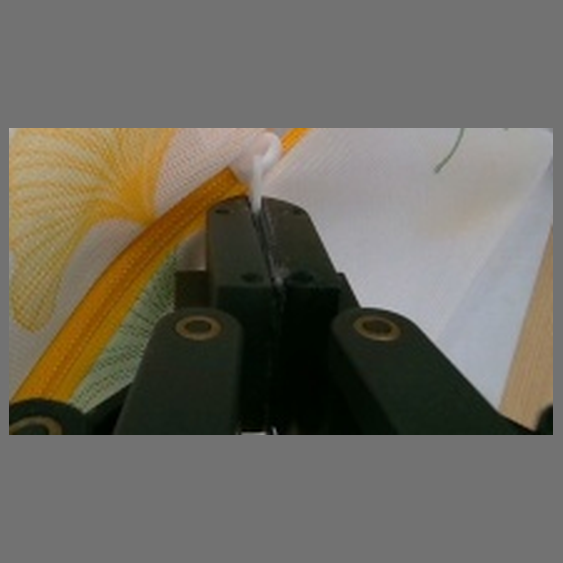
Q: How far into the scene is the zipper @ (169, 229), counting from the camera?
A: Roughly 116 mm
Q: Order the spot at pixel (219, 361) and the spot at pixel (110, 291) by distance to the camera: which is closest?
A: The spot at pixel (219, 361)
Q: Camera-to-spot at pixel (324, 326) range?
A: Roughly 84 mm
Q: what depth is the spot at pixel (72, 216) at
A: Roughly 96 mm
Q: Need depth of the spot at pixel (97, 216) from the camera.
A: Roughly 100 mm
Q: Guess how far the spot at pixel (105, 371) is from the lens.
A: Roughly 100 mm
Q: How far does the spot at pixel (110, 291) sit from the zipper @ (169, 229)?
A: Roughly 20 mm
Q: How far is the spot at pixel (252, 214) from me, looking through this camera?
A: Roughly 110 mm
